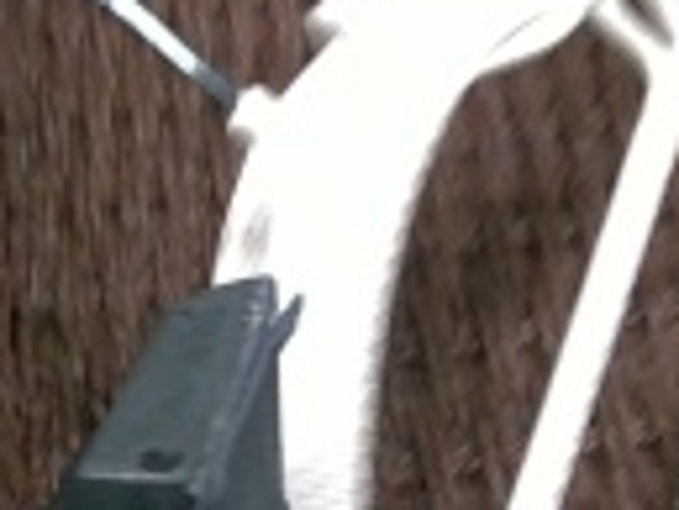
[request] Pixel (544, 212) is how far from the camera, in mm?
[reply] 265mm
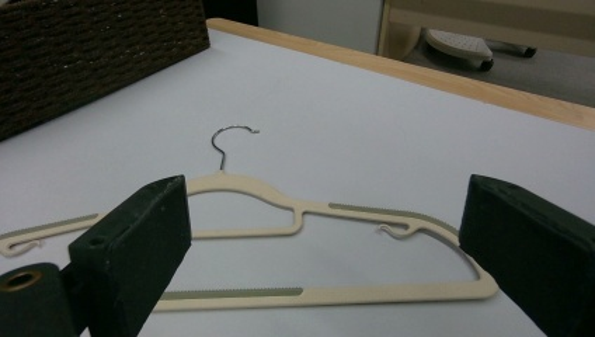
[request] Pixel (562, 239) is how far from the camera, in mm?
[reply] 64mm
